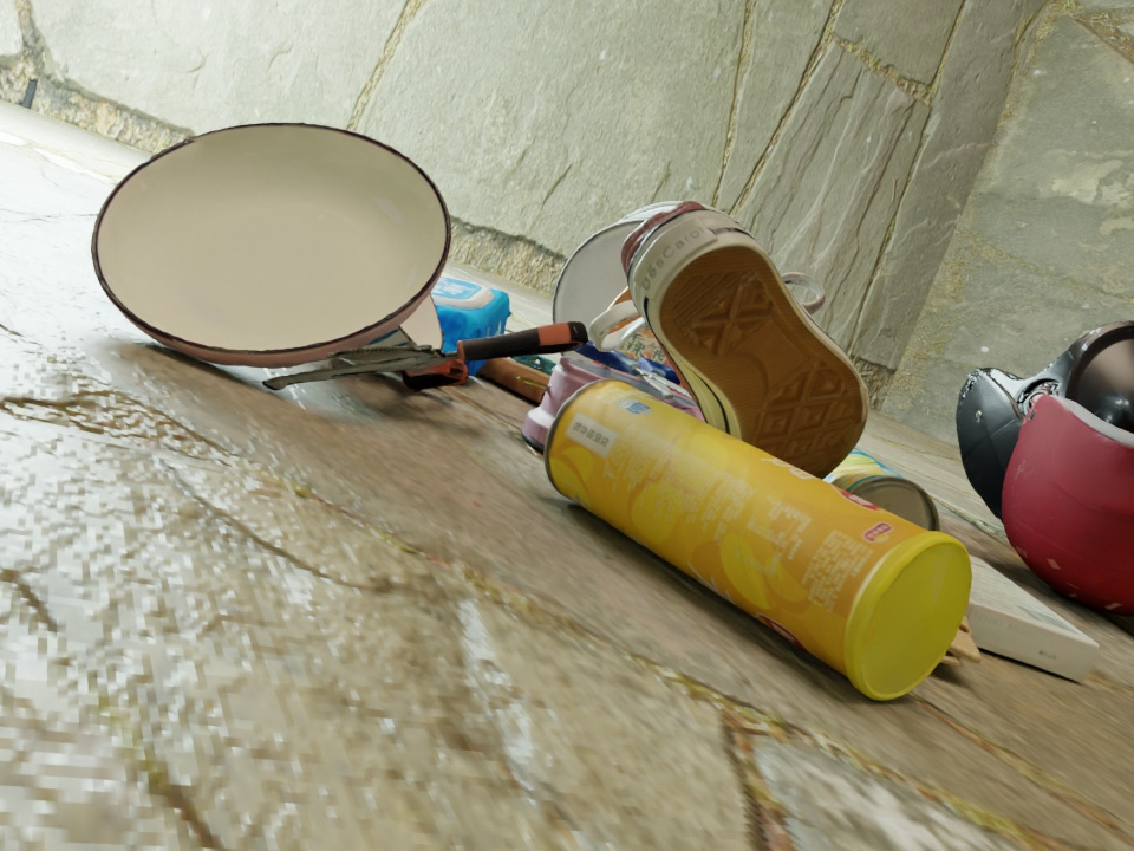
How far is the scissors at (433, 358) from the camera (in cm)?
64.0
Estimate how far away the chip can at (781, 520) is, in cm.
49.7
